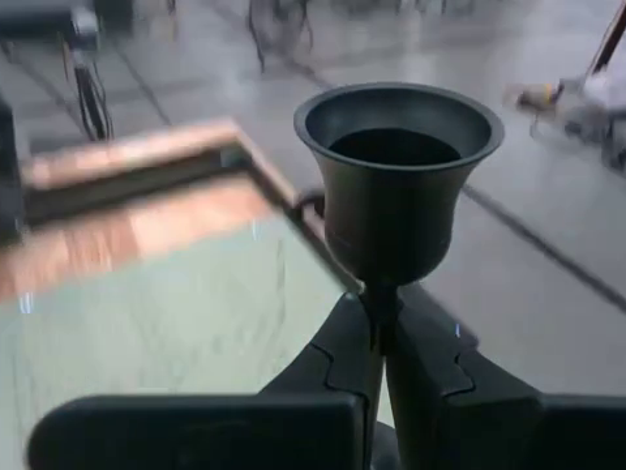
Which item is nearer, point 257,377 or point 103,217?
point 257,377

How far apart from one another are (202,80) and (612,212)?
2.76 metres

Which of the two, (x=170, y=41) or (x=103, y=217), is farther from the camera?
(x=170, y=41)

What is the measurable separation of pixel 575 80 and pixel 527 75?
0.51 meters

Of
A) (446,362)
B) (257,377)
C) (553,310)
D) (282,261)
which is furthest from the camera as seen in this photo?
(553,310)

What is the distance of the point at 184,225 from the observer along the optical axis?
60.1cm

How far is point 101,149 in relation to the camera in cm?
72.8

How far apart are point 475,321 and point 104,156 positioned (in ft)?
4.51

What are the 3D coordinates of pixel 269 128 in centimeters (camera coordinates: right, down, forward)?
(-26.4, -65.3, 262.0)

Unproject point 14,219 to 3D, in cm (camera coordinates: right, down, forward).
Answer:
(-38.1, -1.9, 56.0)

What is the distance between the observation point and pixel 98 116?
1336 millimetres

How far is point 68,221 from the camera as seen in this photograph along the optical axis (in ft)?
1.96

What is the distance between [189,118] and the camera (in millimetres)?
2691

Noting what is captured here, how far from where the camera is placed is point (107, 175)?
660mm

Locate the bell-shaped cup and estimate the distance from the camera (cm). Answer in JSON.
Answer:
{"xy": [398, 170], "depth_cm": 7.5}

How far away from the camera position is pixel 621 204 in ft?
7.22

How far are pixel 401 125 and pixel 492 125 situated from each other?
2.2 centimetres

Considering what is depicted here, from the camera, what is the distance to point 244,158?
0.70m
